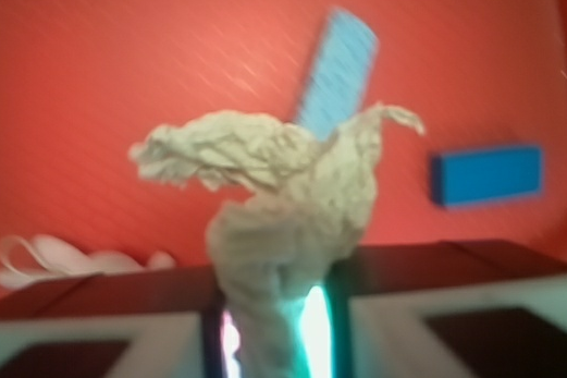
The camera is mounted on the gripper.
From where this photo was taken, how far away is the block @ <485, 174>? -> roughly 18.6 centimeters
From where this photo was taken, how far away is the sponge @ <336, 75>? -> roughly 16.7 centimeters
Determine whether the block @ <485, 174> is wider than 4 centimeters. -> nope
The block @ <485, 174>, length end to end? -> roughly 6.4 centimeters
